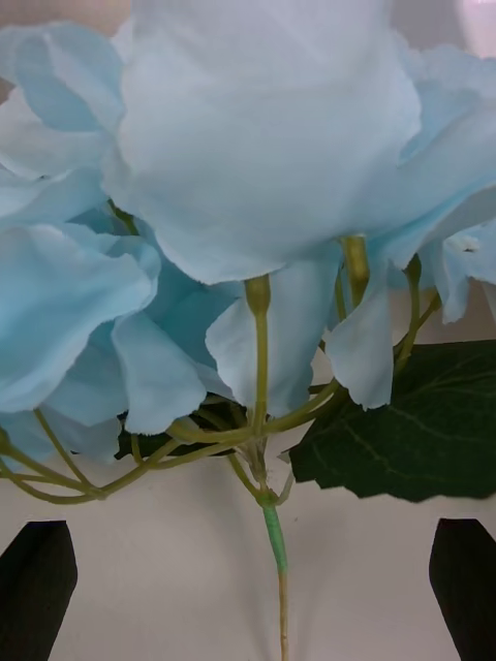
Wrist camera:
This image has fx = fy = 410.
Operator: How far away does the spot at <81, 577> sit from the point where this was shot, in centimetres? Format: JSON
Robot: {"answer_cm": 15.1}
Operator: what is distance of the spot at <213, 587> to the camera
Answer in centimetres. Format: JSON
Robot: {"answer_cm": 15.3}
Operator: How far is the spot at <246, 470> from me, looking through this camera, in centimetres? Format: JSON
Robot: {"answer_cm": 14.3}
Operator: Between the spot at <326, 530> and the spot at <352, 558>, how far is it, in centimetres? Format: JSON
Robot: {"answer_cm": 1.6}
Operator: Determine the distance from the spot at <136, 580> to the spot at <246, 470>. Answer in centimetres. Format: JSON
Robot: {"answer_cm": 6.2}
Operator: How far does the spot at <326, 530> lie from the point of view of this shot, in centimetres? Format: JSON
Robot: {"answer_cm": 15.0}
Operator: Tell me the distance from the viewpoint to the spot at <136, 580>. Answer in centimetres. Format: JSON
Robot: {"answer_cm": 15.2}
Operator: Let me know the depth of the spot at <352, 558>. Answer in centimetres. Format: JSON
Robot: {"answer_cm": 15.3}
